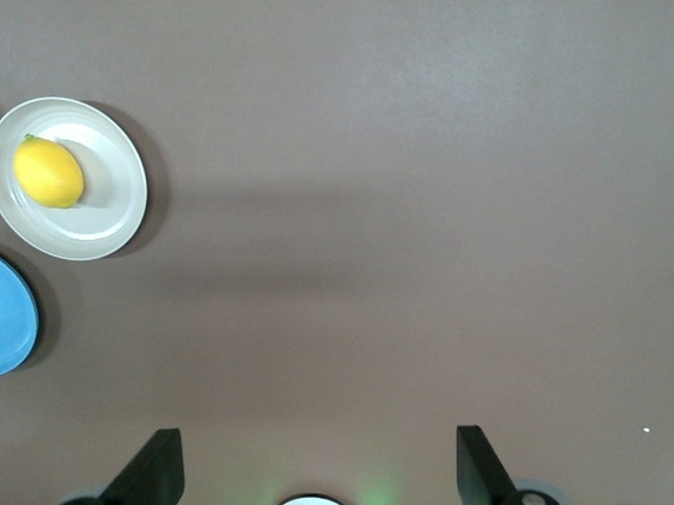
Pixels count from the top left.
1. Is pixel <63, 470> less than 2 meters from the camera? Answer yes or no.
yes
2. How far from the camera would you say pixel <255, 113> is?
approximately 0.562 meters
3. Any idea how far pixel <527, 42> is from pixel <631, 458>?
approximately 0.586 meters
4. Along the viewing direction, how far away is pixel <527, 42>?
approximately 0.518 meters
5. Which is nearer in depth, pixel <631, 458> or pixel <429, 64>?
pixel <429, 64>
